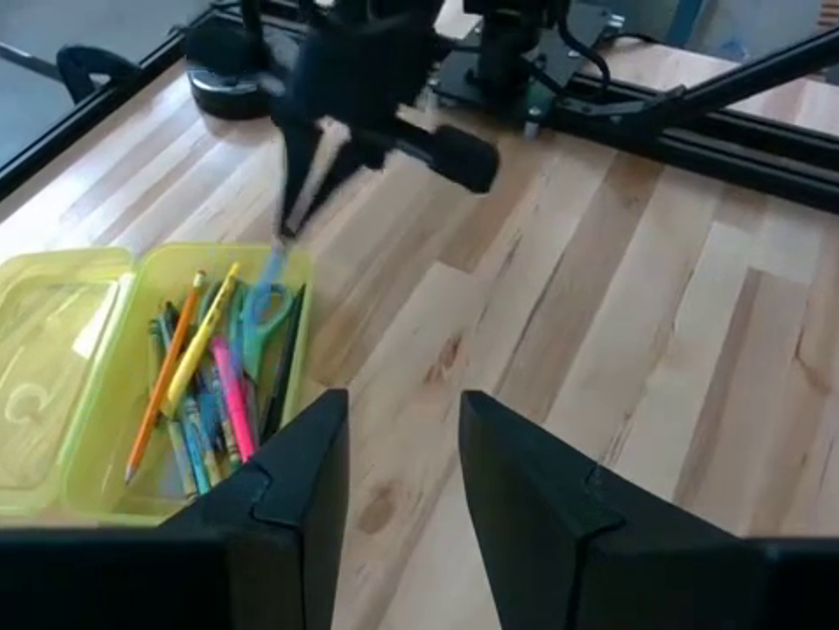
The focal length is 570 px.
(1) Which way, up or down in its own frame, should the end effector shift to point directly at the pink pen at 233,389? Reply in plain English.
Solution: For pointing at the pink pen at 233,389, the required vertical shift in the end effector's frame is down.
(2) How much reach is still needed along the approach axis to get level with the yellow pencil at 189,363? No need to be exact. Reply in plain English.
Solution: Projected onto the approach axis, the distance from the fingertips to the yellow pencil at 189,363 comes to 28 cm.
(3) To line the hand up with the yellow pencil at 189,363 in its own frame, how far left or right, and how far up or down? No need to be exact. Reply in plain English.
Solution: The alignment correction needed for the yellow pencil at 189,363 in the gripper's own frame is 14 cm left and 11 cm down.
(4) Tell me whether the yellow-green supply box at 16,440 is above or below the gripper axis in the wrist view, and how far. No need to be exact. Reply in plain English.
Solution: On the wrist cam picture, the yellow-green supply box at 16,440 is away from where the fingers aim, vertically, by 17 cm down.
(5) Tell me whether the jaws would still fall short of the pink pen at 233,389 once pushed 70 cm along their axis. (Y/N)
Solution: N
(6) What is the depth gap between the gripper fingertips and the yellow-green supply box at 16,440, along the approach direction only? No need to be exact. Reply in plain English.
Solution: The fingertips would come level with the yellow-green supply box at 16,440 after a forward move of 26 cm.
